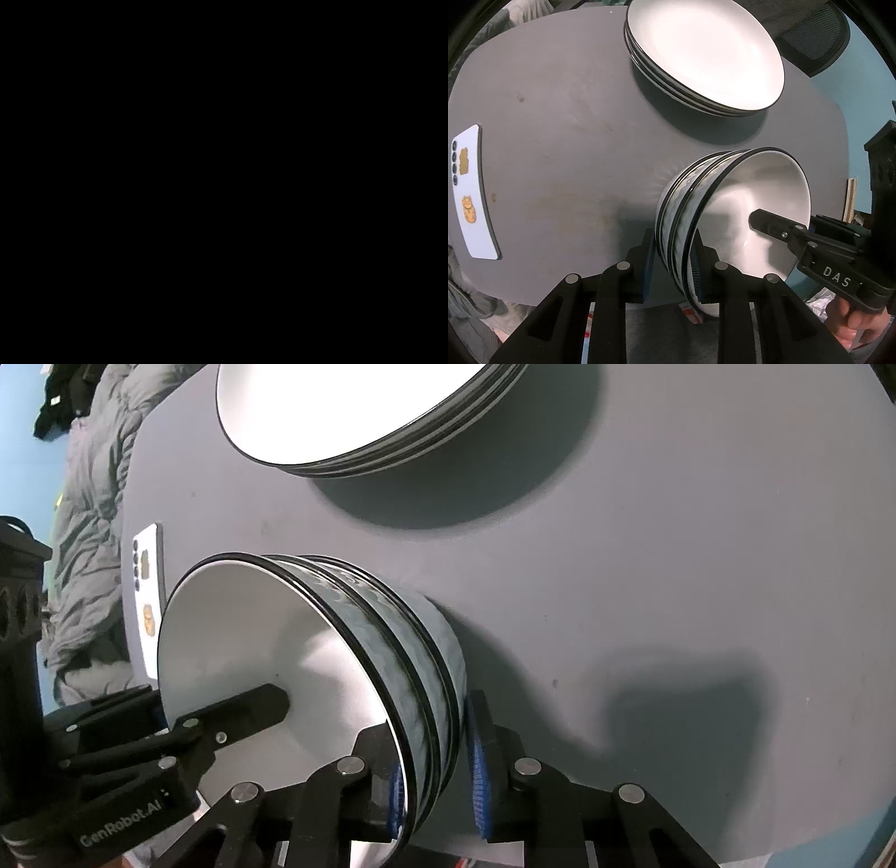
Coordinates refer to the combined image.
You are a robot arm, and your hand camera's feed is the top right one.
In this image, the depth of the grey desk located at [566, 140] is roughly 10.3cm.
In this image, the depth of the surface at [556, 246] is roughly 10.9cm.
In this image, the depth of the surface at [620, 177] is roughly 11.9cm.
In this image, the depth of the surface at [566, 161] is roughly 10.6cm.
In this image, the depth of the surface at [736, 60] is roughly 12.4cm.
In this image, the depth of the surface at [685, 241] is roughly 8.0cm.
